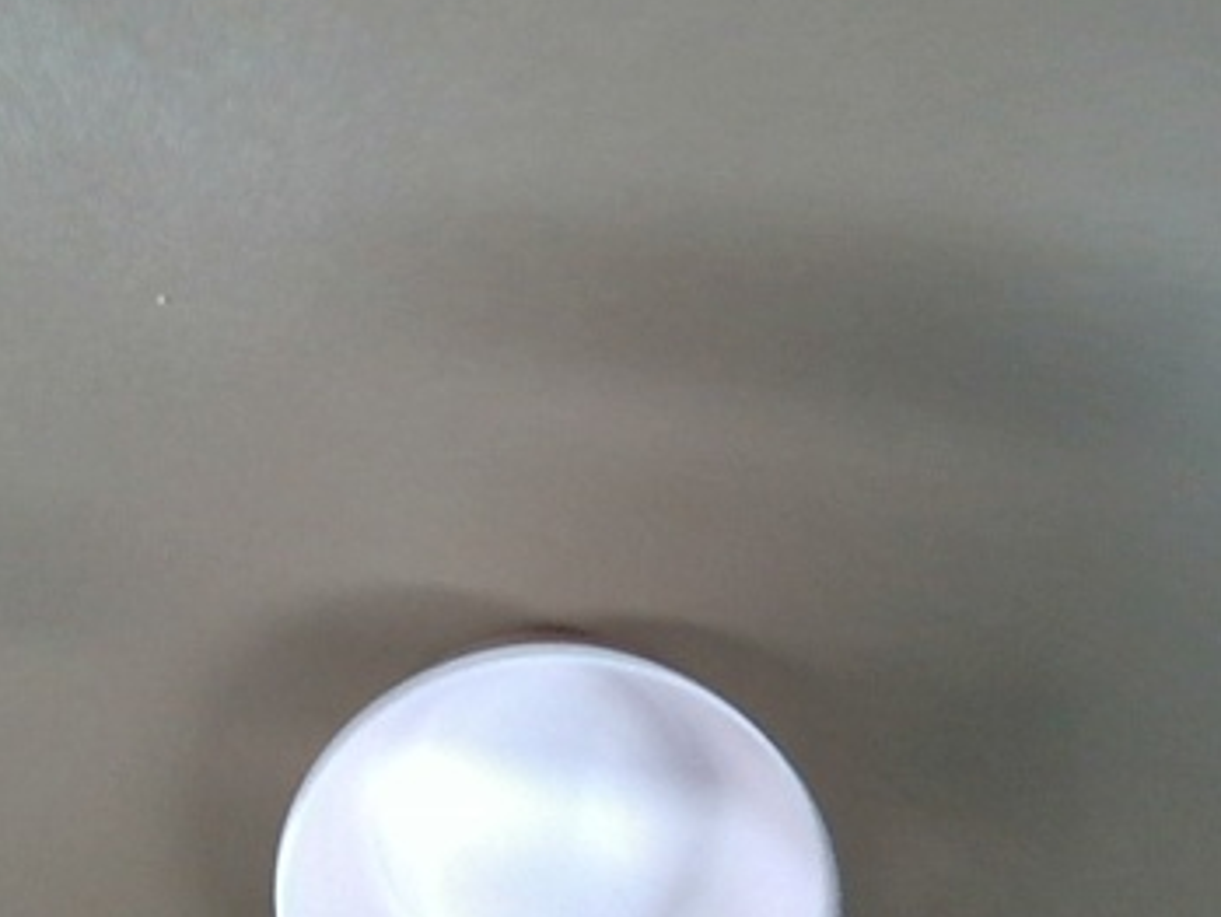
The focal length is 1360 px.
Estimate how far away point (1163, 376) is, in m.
0.29
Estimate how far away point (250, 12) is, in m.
0.28
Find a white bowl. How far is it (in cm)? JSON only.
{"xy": [558, 894], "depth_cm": 32.3}
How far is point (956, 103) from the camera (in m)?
0.28
